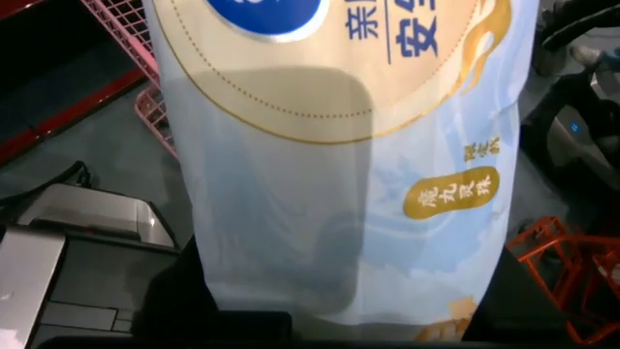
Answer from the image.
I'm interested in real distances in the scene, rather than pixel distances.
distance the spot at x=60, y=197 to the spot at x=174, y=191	0.371 m.
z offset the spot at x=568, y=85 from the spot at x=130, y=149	0.318 m.
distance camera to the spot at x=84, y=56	1.030 m.
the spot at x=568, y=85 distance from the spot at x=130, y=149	1.914 m.
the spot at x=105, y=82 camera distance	1.043 m.
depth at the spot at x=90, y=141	1.106 m.
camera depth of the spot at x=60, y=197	0.844 m.
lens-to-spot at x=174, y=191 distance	1.174 m.
